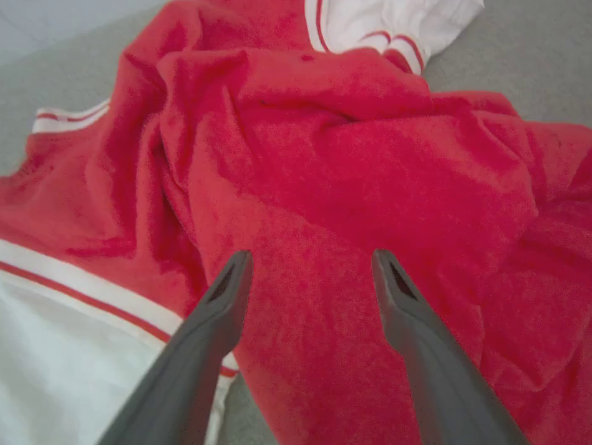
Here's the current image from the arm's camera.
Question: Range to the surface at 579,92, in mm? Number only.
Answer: 205

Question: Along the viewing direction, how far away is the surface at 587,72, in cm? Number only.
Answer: 21

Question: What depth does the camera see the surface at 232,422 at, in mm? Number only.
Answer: 147

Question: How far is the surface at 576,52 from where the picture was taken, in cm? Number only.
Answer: 23

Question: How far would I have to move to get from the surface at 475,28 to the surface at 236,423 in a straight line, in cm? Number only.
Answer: 33

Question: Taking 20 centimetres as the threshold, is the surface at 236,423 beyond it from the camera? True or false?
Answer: false

